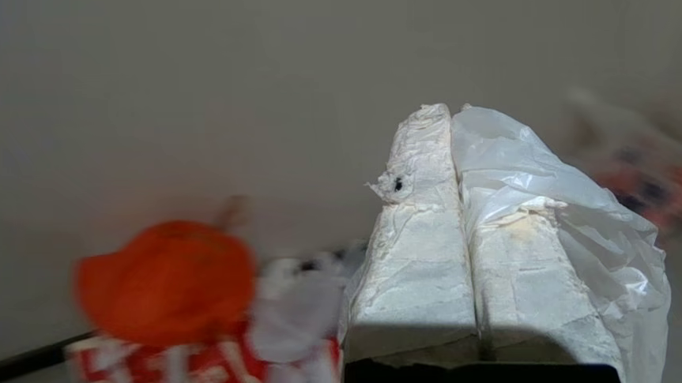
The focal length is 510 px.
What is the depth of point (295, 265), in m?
0.947
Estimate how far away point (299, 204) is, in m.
1.047
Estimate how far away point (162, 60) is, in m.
0.772
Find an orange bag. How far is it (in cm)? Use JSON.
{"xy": [166, 292], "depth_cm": 77.0}
